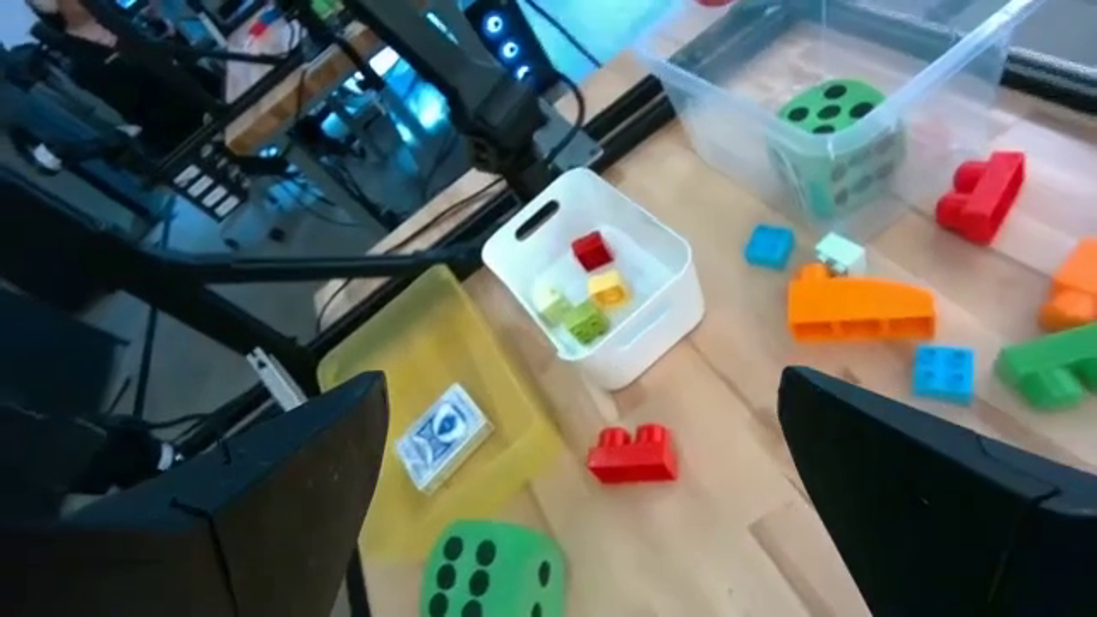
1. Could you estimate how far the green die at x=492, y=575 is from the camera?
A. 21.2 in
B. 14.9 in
B
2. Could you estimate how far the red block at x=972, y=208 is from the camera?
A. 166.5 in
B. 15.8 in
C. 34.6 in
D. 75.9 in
B
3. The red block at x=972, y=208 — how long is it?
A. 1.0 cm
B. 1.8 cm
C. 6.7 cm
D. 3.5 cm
C
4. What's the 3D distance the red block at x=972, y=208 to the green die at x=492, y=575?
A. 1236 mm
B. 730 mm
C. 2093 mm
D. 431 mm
D
